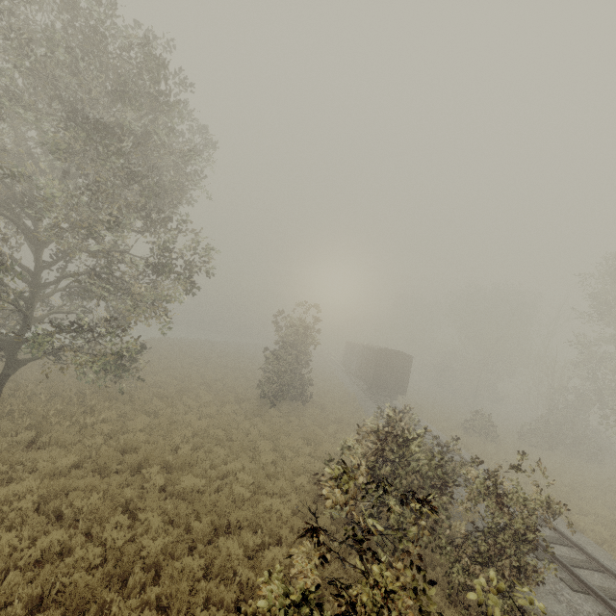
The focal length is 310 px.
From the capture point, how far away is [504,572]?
6.22 meters

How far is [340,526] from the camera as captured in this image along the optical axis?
9320mm

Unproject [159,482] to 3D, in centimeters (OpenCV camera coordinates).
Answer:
(-435, 510, 900)

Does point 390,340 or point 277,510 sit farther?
point 390,340

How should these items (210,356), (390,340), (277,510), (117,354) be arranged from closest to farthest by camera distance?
(277,510), (117,354), (210,356), (390,340)

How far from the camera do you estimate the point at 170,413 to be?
14.7m

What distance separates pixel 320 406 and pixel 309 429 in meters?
6.11

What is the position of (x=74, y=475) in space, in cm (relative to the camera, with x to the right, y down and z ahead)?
(-665, 479, 878)

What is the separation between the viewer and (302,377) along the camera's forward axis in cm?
2358

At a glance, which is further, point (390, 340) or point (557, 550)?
point (390, 340)

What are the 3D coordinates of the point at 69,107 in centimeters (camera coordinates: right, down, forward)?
(-680, -573, 879)

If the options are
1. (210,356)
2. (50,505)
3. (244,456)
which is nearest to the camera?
(50,505)

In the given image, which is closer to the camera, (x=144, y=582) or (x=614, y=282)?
(x=144, y=582)

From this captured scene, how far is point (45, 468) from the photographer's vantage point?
334 inches

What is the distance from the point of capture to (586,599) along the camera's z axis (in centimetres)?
767

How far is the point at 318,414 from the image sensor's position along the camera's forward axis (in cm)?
1958

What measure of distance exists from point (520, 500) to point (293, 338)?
15.9 metres

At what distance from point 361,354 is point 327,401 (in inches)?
403

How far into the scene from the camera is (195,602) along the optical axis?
228 inches

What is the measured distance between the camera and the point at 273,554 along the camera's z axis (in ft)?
22.9

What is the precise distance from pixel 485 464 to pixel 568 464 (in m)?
9.37
